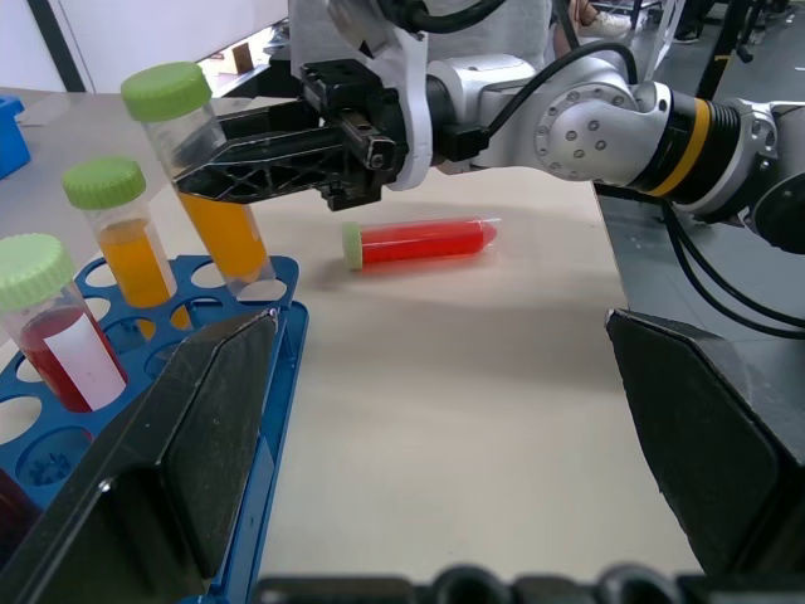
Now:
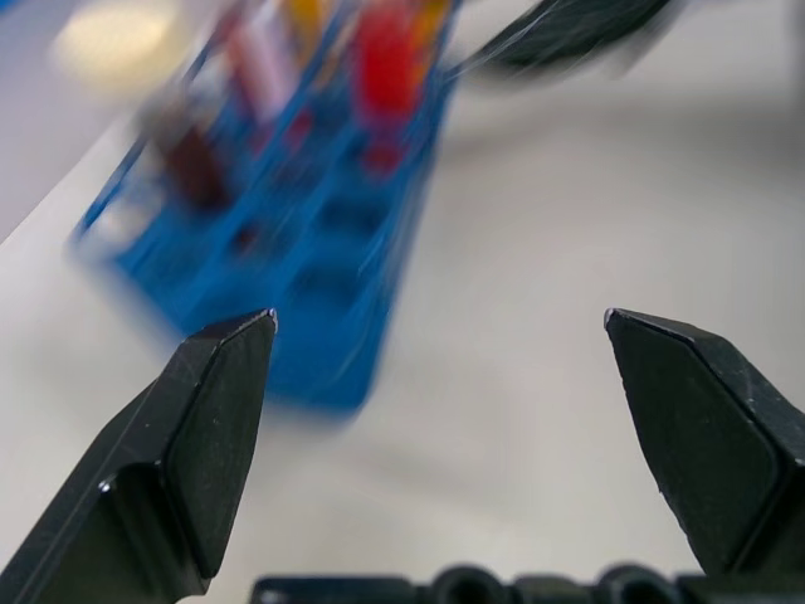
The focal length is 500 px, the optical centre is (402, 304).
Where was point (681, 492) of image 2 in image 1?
on the gripper
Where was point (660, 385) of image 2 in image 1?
on the gripper
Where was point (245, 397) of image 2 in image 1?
on the gripper
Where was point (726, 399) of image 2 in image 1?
on the gripper
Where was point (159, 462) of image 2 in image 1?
on the gripper
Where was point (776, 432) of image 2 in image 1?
on the gripper
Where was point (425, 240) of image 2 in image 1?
[287, 507]
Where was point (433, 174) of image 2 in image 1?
[295, 423]
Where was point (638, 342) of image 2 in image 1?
on the gripper
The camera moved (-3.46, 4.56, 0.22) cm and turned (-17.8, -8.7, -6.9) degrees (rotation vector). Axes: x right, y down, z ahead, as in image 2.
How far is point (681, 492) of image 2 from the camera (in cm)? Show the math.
Same point in image 1: it moves with the camera, so can't triangulate
Depth ≈ 7.9 cm
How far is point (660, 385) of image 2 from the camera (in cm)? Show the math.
Same point in image 1: it moves with the camera, so can't triangulate
Depth ≈ 8.5 cm
